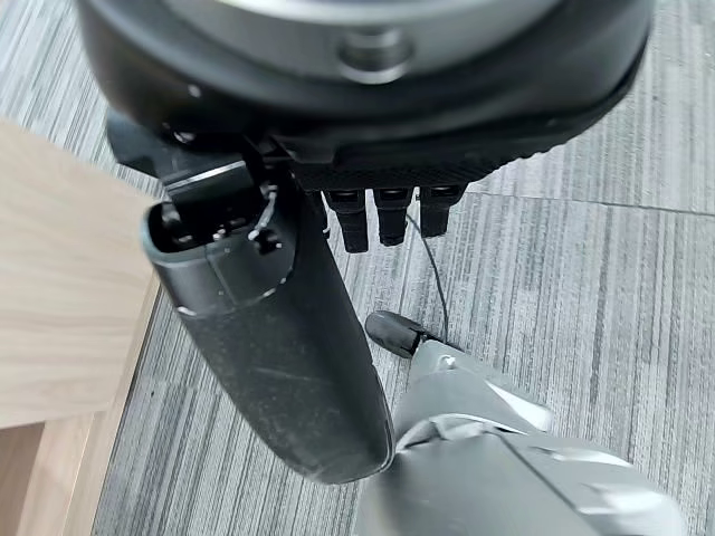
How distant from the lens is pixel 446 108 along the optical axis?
1.88 inches

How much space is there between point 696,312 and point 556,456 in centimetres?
52.2

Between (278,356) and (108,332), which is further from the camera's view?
(108,332)

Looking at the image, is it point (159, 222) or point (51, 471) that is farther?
point (51, 471)

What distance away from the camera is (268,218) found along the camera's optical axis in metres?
0.058

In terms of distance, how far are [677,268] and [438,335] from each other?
383 mm

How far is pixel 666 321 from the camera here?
51.8cm

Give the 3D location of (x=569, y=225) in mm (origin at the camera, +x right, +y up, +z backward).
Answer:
(358, 92, -571)

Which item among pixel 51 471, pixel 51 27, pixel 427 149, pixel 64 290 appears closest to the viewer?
pixel 427 149

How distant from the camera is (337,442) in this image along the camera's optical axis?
8.0cm

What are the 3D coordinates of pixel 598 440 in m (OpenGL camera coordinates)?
(0.362, -0.240, -0.506)

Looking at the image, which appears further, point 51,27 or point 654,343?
point 51,27

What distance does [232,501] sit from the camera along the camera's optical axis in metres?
0.592

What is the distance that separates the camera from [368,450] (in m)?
0.086

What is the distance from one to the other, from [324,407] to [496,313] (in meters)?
0.549

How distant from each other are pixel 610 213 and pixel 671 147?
0.154 m

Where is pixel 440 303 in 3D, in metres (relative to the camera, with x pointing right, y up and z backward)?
(0.146, -0.041, -0.586)

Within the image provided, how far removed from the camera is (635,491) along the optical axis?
0.163m

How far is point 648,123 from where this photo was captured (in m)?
0.577

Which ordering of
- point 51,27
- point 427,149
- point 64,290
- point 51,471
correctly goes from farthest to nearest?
point 51,27 > point 51,471 > point 64,290 > point 427,149

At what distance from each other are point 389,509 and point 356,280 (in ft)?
1.552

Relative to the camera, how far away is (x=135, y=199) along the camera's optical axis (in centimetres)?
59.3

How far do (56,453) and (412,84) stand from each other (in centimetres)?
84.3
